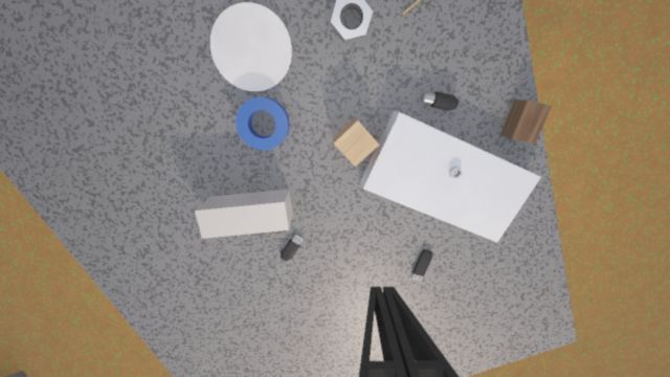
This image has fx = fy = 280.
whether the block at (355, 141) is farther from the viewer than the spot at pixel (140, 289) Nope.
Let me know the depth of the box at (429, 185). Relative to the camera, the box at (429, 185) sits at a depth of 0.344m.
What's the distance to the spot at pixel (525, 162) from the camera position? In this image, the depth of the spot at pixel (525, 162) is roughly 0.369m.
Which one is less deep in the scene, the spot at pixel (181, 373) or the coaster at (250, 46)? Of the spot at pixel (181, 373) and the coaster at (250, 46), the camera is closer to the coaster at (250, 46).
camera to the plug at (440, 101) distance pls The camera sees the plug at (440, 101) at a depth of 0.323m.
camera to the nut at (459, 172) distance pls The camera is separated from the nut at (459, 172) by 0.336m.
